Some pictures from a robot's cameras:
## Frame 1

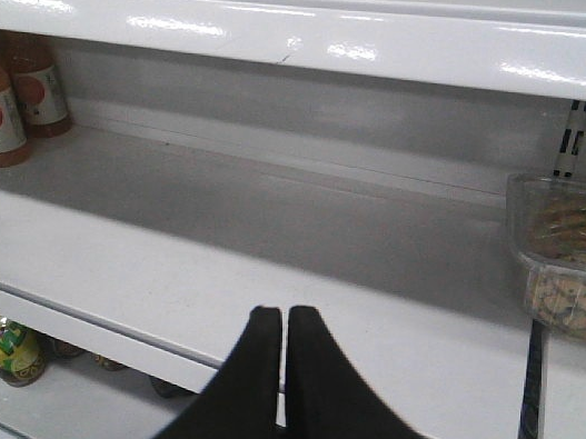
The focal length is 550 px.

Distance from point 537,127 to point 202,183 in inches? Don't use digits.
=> Sixteen inches
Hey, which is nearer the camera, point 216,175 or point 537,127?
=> Point 537,127
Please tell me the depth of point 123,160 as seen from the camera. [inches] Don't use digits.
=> Thirty-one inches
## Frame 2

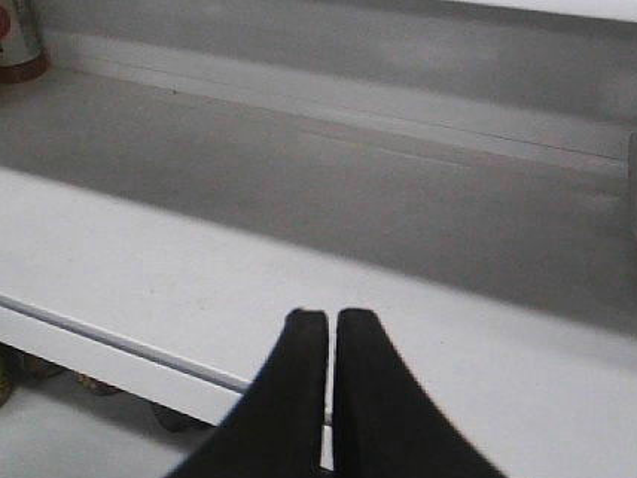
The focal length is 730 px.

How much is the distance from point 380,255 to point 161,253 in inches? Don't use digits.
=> Seven inches
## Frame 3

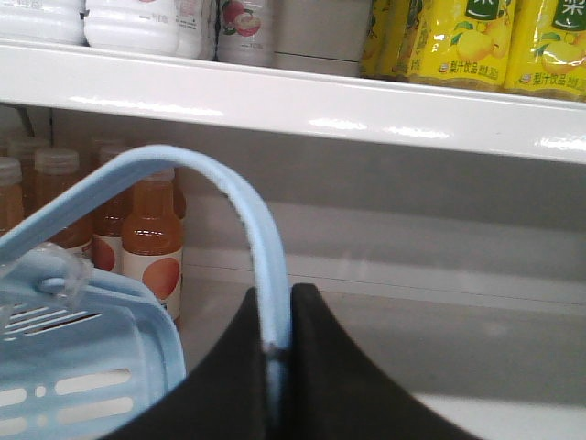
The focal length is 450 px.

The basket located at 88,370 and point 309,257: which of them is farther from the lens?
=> Point 309,257
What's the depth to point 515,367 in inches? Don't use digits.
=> Twenty-one inches
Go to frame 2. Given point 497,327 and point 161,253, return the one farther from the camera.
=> Point 161,253
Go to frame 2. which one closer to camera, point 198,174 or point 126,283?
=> Point 126,283
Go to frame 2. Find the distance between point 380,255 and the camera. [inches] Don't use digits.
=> Twenty-three inches
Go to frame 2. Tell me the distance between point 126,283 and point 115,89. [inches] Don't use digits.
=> Fourteen inches
